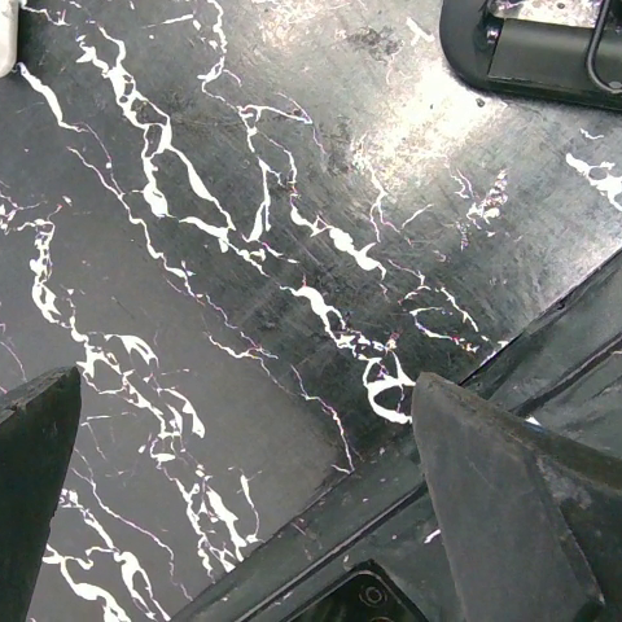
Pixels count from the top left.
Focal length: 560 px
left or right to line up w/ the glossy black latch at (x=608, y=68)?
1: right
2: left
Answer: 1
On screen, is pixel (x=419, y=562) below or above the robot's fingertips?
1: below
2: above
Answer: 1
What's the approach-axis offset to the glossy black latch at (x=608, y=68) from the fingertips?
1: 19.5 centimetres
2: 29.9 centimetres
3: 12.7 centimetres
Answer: 3
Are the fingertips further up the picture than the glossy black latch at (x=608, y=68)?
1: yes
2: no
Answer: 2
